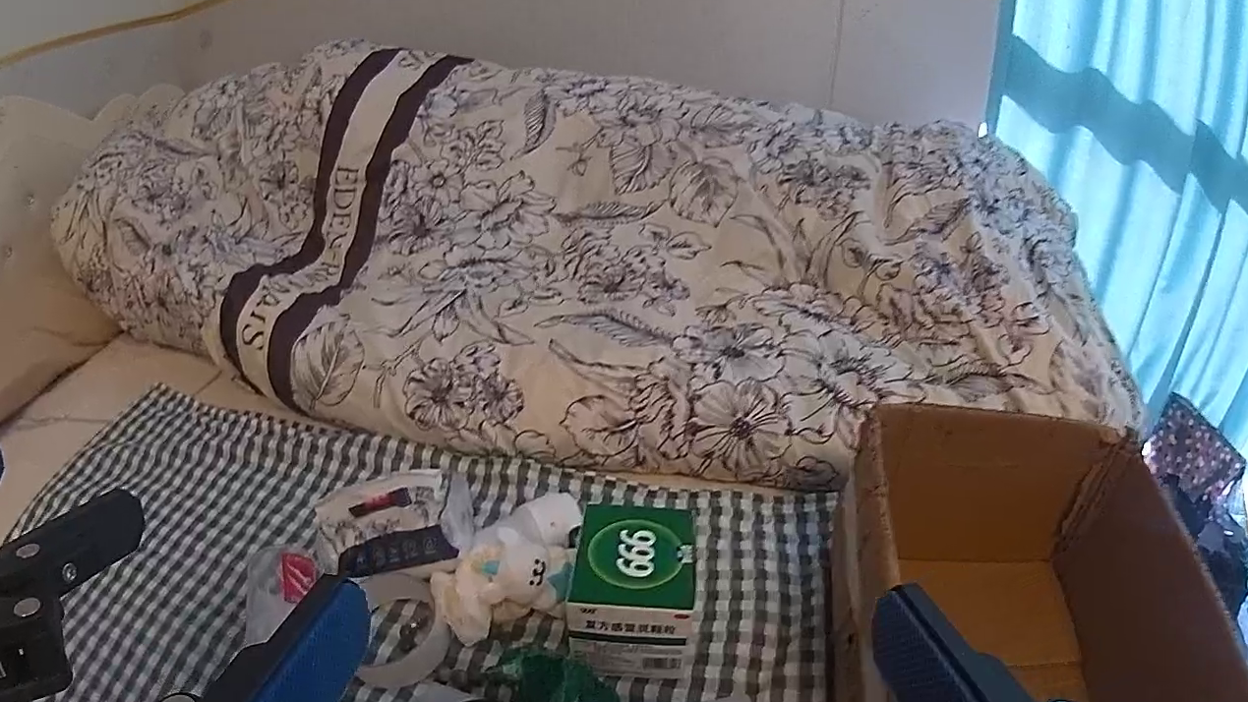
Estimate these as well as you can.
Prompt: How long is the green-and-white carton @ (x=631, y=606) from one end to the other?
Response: 0.114 metres

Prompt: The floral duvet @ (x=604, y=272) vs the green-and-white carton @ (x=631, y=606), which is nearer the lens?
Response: The green-and-white carton

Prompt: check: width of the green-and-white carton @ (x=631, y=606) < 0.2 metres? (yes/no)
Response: Yes

